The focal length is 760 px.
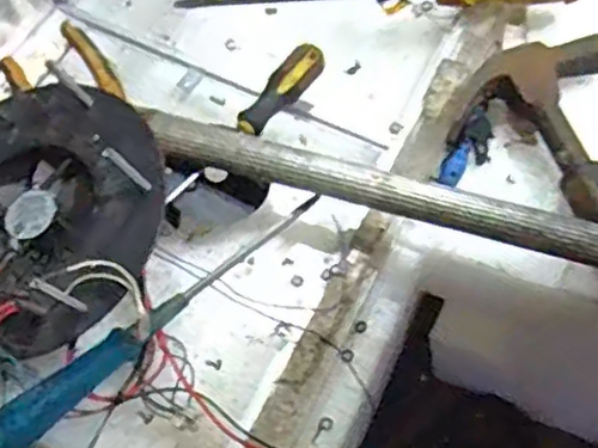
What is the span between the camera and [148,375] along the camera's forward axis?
0.446 meters

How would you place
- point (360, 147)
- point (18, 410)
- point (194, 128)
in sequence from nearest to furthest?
point (18, 410) < point (194, 128) < point (360, 147)

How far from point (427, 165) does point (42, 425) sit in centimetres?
29.2

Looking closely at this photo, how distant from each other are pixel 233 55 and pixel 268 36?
30mm

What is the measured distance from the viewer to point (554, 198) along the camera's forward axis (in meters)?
0.501

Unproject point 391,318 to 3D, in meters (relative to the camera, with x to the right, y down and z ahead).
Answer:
(0.060, 0.062, 0.486)

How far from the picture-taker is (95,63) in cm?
53.4

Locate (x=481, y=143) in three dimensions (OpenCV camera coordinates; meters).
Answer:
(0.130, -0.057, 0.533)

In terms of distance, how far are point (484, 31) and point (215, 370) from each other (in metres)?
0.322

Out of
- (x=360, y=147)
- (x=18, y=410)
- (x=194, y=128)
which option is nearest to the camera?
(x=18, y=410)

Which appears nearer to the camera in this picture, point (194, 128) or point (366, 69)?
point (194, 128)

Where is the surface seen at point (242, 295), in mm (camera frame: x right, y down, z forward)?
(-35, 45, 474)

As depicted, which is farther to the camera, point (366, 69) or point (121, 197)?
point (366, 69)

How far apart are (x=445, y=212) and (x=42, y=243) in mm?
237

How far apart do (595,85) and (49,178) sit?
0.384 m

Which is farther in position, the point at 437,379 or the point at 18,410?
the point at 437,379

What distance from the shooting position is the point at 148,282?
0.478 m

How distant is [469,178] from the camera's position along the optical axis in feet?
1.734

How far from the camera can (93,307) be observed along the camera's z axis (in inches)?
16.40

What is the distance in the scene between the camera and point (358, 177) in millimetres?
454

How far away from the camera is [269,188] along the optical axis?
0.498m

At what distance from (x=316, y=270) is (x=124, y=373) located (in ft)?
0.433

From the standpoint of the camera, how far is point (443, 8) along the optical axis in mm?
573
